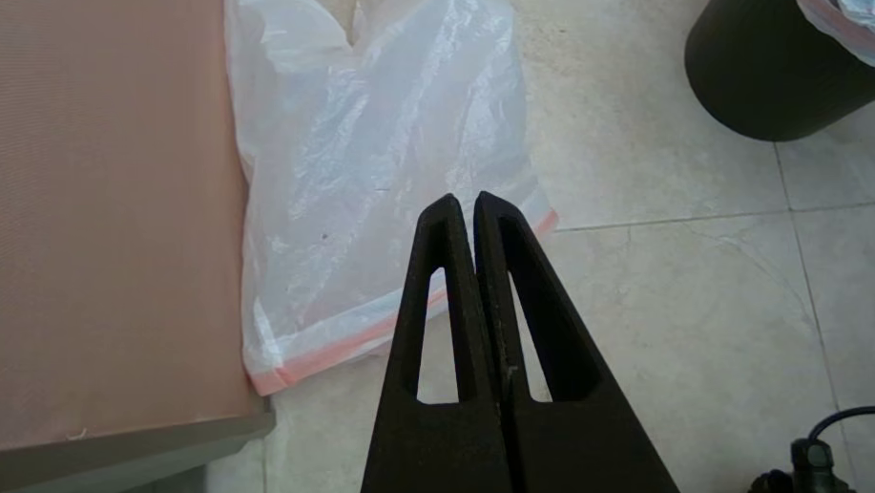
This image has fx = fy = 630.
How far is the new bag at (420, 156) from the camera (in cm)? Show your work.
Real size: about 27.2 cm
Edges: (242, 166), (526, 151)
Size in pixels = sqrt((526 - 242)^2 + (166 - 151)^2) = 284 px
Distance = focal length * real size / size in pixels = 630 * 27.2 / 284 = 60.3 cm
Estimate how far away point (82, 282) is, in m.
0.33
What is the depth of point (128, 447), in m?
0.35
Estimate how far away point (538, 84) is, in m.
0.75
